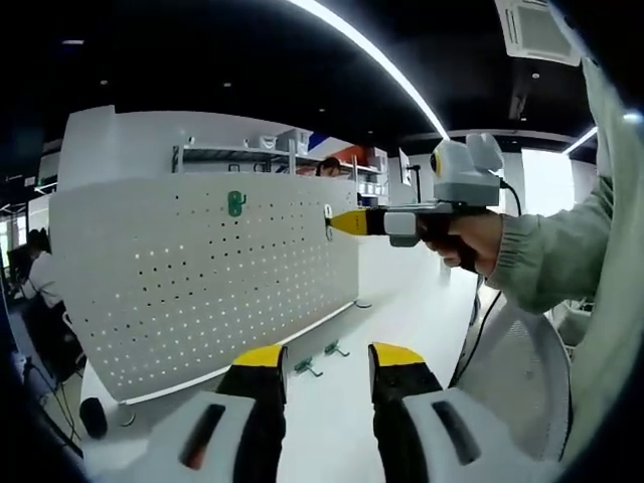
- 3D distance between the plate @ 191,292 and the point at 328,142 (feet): 14.7
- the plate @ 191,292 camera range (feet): 1.0
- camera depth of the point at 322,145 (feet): 13.3
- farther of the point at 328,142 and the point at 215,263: point at 328,142
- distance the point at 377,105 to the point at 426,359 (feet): 12.9
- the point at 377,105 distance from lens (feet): 10.2
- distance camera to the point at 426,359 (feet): 1.1
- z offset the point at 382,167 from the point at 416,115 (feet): 4.4
